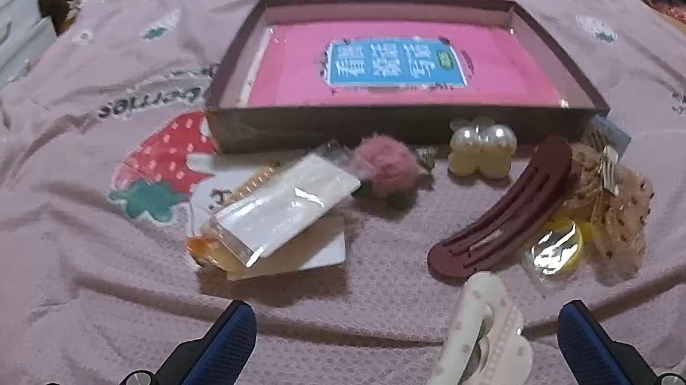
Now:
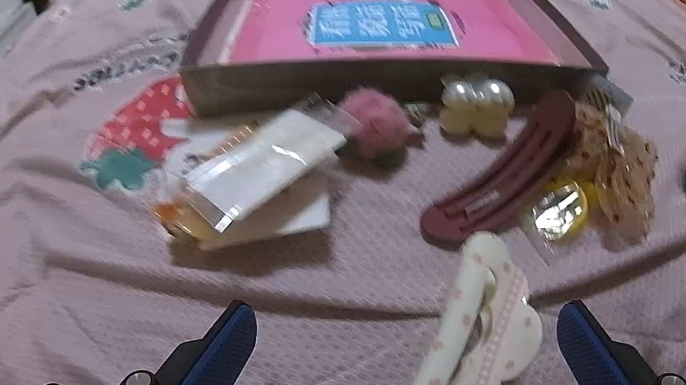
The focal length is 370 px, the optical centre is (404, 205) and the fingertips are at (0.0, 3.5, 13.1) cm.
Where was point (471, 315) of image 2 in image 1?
[470, 344]
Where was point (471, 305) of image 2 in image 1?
[469, 335]
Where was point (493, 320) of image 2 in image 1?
[489, 349]
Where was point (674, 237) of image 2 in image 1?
[665, 270]
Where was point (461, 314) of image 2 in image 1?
[461, 344]
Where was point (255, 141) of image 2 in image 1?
[278, 183]
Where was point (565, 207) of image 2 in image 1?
[562, 245]
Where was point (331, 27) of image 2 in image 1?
[346, 67]
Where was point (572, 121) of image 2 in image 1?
[570, 165]
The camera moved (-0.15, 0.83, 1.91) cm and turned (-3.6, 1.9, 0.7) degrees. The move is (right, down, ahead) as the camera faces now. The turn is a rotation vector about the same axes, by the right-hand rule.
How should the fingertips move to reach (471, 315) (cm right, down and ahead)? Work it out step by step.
In image 1: (470, 344)
Lens distortion: too large to triangulate
Estimated depth ≈ 13.3 cm
Right of the camera ≈ 2.5 cm
Down from the camera ≈ 4.2 cm
From the fingertips = (right, down, depth) − fingertips = (2.5, 4.2, 13.3) − (0.0, 3.5, 13.1) = (2.5, 0.7, 0.2) cm
Between the fingers? maybe
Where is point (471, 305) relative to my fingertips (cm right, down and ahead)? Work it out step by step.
In image 1: (469, 335)
Lens distortion: too large to triangulate
Estimated depth ≈ 13.5 cm
Right of the camera ≈ 2.5 cm
Down from the camera ≈ 3.8 cm
From the fingertips = (right, down, depth) − fingertips = (2.5, 3.8, 13.5) − (0.0, 3.5, 13.1) = (2.5, 0.3, 0.4) cm
Between the fingers? maybe
